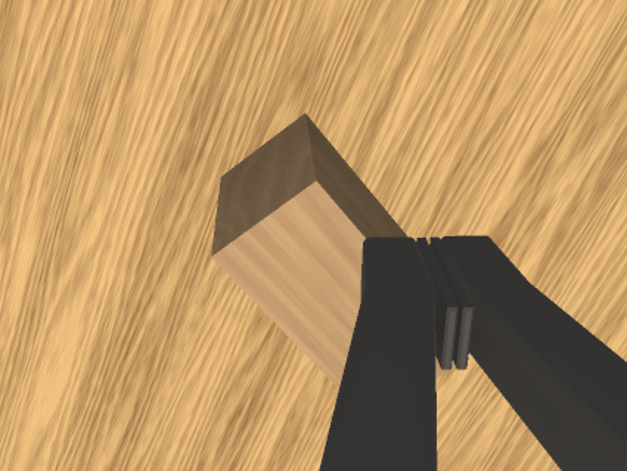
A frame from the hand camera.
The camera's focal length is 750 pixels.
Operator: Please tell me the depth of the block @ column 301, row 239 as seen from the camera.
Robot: Roughly 25.4 centimeters
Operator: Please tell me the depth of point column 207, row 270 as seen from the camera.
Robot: Roughly 33.5 centimeters
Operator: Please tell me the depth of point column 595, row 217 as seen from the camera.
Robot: Roughly 33.4 centimeters
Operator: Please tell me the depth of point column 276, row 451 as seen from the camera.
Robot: Roughly 38.7 centimeters
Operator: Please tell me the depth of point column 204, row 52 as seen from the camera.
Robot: Roughly 28.8 centimeters
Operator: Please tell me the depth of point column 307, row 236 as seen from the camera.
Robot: Roughly 25.3 centimeters
